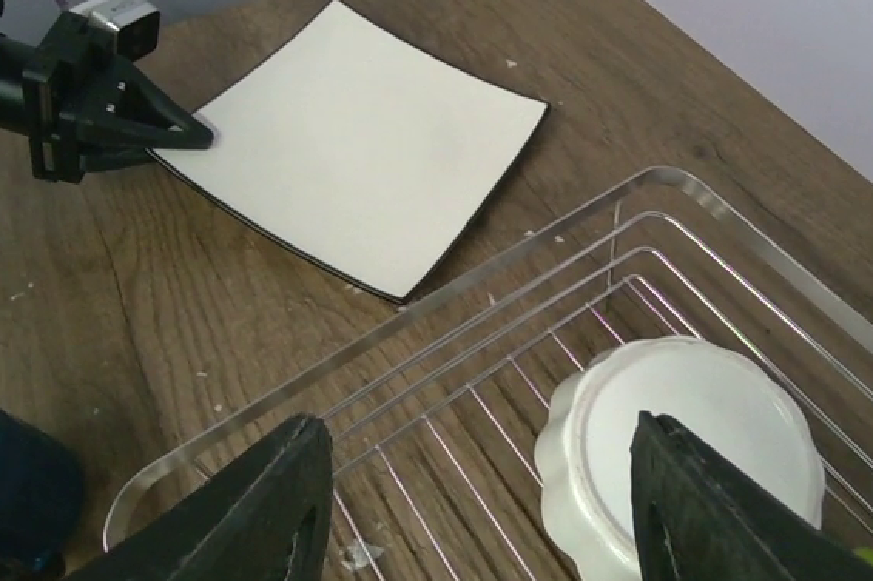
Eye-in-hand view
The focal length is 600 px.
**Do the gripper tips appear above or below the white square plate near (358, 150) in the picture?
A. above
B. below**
B. below

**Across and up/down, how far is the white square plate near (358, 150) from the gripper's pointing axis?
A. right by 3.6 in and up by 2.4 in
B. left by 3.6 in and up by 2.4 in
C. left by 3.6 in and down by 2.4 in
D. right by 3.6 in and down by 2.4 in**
C. left by 3.6 in and down by 2.4 in

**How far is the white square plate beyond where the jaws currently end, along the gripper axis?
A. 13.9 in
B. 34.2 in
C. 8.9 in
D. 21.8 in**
A. 13.9 in

